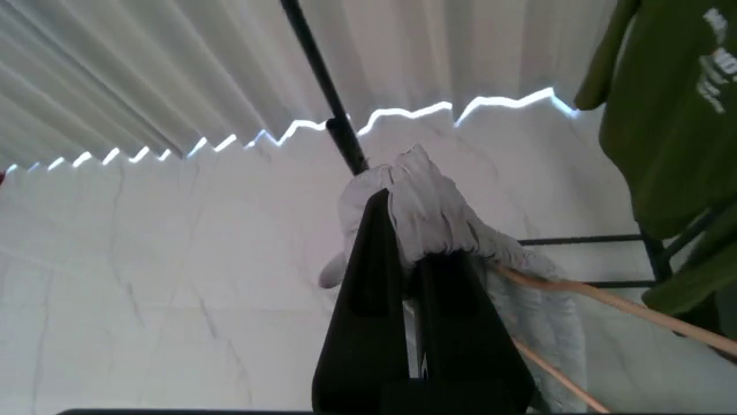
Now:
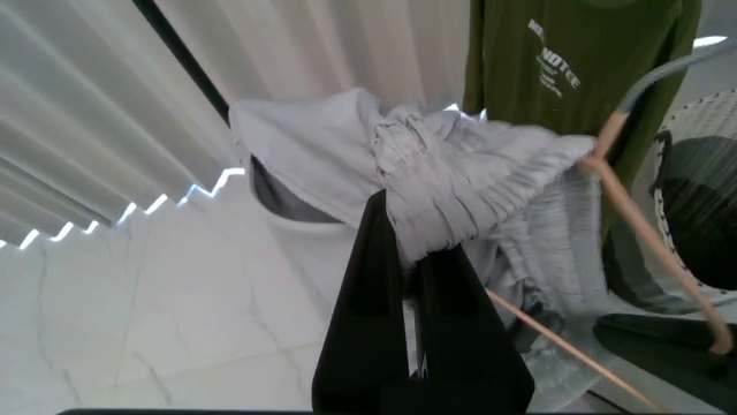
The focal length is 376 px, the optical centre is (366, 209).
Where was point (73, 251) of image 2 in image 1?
[146, 174]
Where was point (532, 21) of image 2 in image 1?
[713, 10]
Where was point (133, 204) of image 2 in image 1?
[204, 139]
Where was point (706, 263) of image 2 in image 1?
out of view
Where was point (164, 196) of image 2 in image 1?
[233, 136]
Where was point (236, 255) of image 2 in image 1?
[294, 208]
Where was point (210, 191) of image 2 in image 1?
[277, 140]
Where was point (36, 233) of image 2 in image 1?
[117, 152]
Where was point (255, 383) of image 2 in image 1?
[294, 336]
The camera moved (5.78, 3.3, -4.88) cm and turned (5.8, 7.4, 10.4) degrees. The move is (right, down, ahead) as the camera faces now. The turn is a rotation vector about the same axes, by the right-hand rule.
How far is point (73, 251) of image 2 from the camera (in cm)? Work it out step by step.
Same point in image 1: (146, 174)
Lens distortion: small
Corrected for the turn = (146, 174) rotated by (-5.8, -7.4, -10.4) degrees = (75, 259)
Shift in y = 259 - 251 = 8 px, too small to triangulate
Depth: about 174.7 cm
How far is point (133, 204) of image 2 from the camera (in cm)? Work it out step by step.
Same point in image 1: (204, 139)
Lens distortion: small
Corrected for the turn = (204, 139) rotated by (-5.8, -7.4, -10.4) degrees = (138, 211)
Shift in y = 211 - 204 = 7 px, too small to triangulate
Depth: about 175.2 cm
